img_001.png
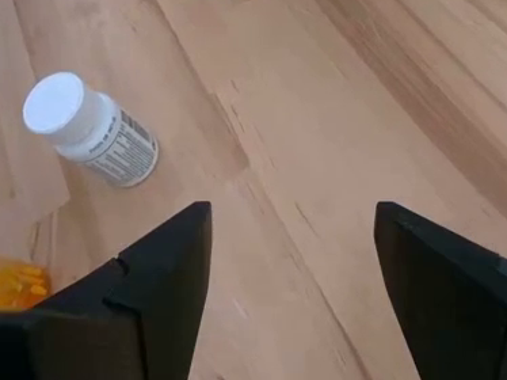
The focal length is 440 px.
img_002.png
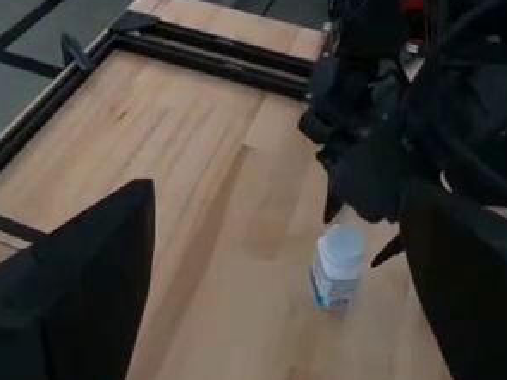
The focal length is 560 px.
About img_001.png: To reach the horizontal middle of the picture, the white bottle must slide right.
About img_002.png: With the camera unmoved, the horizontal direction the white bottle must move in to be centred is left.
